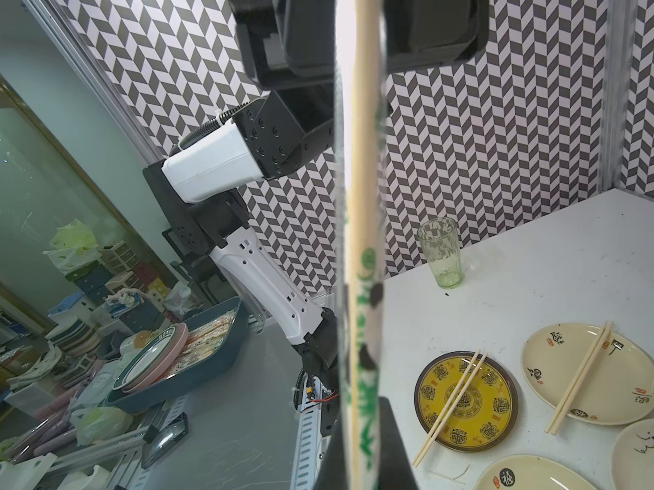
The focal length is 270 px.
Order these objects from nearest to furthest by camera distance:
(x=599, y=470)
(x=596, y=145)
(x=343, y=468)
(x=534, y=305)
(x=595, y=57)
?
(x=343, y=468) < (x=599, y=470) < (x=534, y=305) < (x=595, y=57) < (x=596, y=145)

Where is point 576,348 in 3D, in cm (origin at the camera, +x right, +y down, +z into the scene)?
(38.4, 14.8, 38.2)

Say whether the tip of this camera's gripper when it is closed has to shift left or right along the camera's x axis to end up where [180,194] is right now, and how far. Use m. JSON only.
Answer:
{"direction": "left", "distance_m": 0.190}

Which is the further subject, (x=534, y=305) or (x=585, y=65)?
(x=585, y=65)

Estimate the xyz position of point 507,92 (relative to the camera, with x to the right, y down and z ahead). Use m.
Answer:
(0.390, -0.307, 0.572)

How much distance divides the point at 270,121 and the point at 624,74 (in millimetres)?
770

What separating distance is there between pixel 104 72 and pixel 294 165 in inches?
22.86

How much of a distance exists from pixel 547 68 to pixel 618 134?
233 mm

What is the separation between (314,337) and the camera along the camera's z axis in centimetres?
44.7

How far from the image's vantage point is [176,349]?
0.738 metres

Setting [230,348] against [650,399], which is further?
[230,348]

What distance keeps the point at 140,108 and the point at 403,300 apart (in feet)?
2.266

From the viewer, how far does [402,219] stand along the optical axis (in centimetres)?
70.2

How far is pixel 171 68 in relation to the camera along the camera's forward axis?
1.926 ft

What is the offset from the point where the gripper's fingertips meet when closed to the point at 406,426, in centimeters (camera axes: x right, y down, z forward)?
(11.7, 21.3, 32.0)

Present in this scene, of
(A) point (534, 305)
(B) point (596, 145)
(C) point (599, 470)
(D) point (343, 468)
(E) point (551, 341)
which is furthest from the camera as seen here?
(B) point (596, 145)

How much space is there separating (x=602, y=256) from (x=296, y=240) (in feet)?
2.197

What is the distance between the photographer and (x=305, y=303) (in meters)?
0.452

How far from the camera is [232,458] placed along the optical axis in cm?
50.3

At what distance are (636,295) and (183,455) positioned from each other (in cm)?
87.8

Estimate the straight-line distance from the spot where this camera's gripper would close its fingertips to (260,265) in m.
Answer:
0.345

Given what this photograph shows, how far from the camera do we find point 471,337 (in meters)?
0.482

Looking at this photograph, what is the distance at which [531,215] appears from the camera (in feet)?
2.249

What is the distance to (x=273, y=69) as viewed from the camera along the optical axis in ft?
0.406

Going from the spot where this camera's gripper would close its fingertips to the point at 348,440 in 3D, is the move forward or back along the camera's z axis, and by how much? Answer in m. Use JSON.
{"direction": "back", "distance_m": 0.040}

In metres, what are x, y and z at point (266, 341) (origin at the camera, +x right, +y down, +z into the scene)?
(-0.154, 0.242, 0.728)

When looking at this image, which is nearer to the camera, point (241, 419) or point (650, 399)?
point (650, 399)
